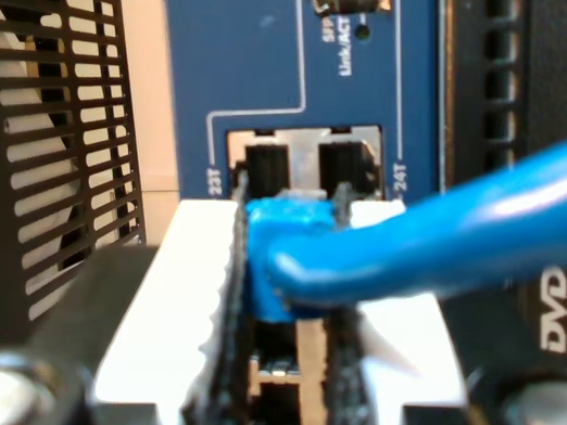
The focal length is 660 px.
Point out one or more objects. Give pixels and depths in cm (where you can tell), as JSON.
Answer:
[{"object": "paired ports", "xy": [291, 166], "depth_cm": 11.3}, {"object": "thin bright-blue cable", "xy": [477, 227]}, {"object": "blue network switch", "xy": [280, 53], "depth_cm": 10.9}]

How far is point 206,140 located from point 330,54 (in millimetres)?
25

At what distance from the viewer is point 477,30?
0.095 metres

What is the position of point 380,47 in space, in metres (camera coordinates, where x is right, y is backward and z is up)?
(0.016, -0.106, 0.026)

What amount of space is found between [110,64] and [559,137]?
1.434 ft

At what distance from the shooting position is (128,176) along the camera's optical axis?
1.688ft

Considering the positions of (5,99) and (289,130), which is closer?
(289,130)

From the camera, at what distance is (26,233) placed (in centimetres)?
36.5

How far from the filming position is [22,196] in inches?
14.24

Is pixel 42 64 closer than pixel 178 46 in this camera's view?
No

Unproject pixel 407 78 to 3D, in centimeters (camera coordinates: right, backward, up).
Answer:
(2.0, -10.6, 2.2)

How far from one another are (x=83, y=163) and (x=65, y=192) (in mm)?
31

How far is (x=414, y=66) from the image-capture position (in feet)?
0.347

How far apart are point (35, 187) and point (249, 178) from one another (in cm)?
29.0

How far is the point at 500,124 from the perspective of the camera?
9.7cm

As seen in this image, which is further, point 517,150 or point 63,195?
point 63,195

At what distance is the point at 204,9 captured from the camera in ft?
0.359

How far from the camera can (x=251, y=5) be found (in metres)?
0.108
